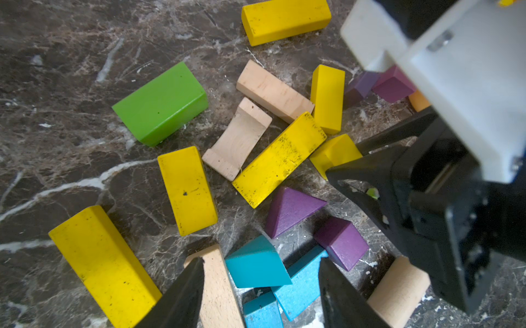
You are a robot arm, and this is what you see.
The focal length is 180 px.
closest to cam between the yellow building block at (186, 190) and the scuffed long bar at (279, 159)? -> The closer one is the yellow building block.
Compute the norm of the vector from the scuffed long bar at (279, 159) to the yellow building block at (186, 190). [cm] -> ~7.8 cm
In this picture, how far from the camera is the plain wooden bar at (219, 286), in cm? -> About 14.9 cm from the camera.
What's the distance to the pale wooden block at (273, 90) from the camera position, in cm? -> Its depth is about 17.3 cm.
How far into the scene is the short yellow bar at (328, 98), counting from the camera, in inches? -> The camera is 7.3 in from the short yellow bar at (328, 98).
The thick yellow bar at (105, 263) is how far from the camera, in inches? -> I'd estimate 5.3 in.
